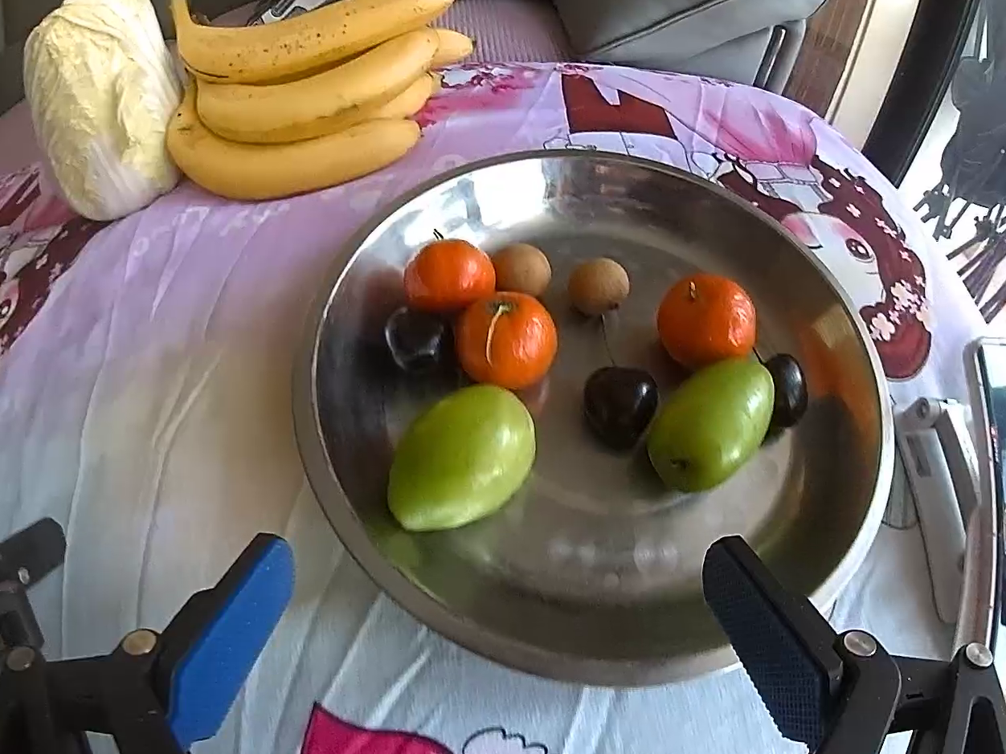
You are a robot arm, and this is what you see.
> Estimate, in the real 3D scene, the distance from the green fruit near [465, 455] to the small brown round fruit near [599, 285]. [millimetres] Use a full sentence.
The small brown round fruit near [599, 285] lies at a distance from the green fruit near [465, 455] of about 98 mm.
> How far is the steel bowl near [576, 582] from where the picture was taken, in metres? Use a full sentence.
From the lens, the steel bowl near [576, 582] is about 0.156 m away.
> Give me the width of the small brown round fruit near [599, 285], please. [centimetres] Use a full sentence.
For the small brown round fruit near [599, 285], the width is 2.7 cm.
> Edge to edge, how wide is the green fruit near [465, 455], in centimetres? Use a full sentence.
Width-wise, the green fruit near [465, 455] comes in at 5.4 cm.
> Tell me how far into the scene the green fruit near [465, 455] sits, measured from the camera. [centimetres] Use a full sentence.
The z-distance from the camera to the green fruit near [465, 455] is 14.8 cm.
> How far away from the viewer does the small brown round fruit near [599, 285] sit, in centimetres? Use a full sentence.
From the lens, the small brown round fruit near [599, 285] is about 20.1 cm away.
